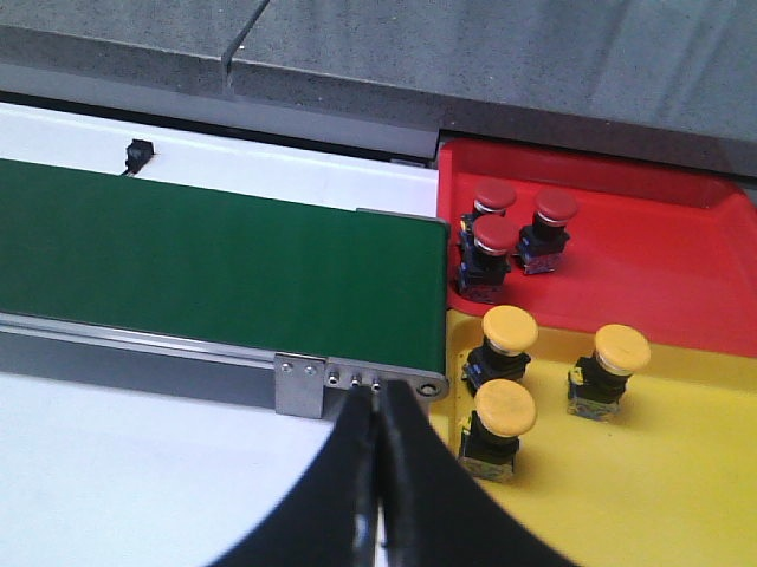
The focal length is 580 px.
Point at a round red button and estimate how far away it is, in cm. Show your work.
Location: (495, 233)
Endpoints: (473, 235), (518, 235)
Size in pixels = 518 − 473 = 45 px
Physical size ≈ 3.5 cm
Depth = focal length × physical size / size in pixels = 580 × 3.5 / 45 = 45.1 cm
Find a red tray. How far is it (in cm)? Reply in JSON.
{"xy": [660, 254], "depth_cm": 57.6}
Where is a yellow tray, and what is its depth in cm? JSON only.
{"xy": [653, 487], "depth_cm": 40.2}
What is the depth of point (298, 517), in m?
0.070
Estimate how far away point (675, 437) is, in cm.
43.2
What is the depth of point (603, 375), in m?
0.399
